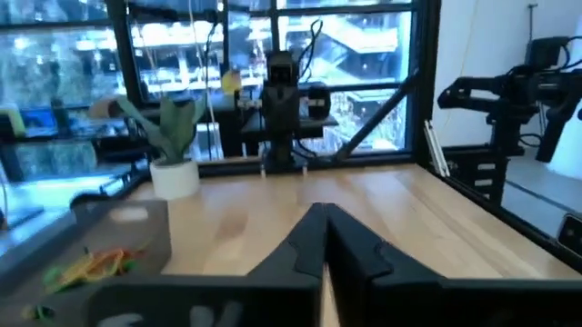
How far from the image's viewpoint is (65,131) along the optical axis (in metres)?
2.09

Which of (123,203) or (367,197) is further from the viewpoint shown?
(367,197)

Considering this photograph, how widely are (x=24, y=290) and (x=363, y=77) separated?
10.534 ft

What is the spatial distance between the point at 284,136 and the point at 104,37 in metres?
3.02

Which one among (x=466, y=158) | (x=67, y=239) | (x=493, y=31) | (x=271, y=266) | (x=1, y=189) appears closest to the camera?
(x=271, y=266)

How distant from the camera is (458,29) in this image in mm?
2669

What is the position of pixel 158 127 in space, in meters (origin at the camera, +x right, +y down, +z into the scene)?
(-0.280, -0.081, 0.609)

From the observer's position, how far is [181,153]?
2.144 ft

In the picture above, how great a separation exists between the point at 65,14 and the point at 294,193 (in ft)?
10.99

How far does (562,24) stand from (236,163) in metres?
3.56

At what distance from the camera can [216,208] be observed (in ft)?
1.93

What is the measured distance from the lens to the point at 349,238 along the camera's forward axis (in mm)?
79

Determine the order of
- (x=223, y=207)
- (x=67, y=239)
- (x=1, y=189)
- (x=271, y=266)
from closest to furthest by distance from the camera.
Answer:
(x=271, y=266)
(x=67, y=239)
(x=223, y=207)
(x=1, y=189)

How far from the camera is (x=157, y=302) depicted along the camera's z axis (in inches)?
1.41

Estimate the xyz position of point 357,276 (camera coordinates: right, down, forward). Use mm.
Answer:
(15, 27, 71)

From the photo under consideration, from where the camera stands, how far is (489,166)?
30.59 inches

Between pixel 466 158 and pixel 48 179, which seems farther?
pixel 48 179

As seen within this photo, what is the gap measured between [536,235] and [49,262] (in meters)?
0.67

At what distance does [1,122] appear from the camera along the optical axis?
1899 millimetres

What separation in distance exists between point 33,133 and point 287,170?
86.06 inches

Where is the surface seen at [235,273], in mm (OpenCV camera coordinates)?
(-76, 142, 389)

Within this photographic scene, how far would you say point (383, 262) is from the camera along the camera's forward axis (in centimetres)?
6.4

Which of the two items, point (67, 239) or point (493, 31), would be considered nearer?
point (67, 239)
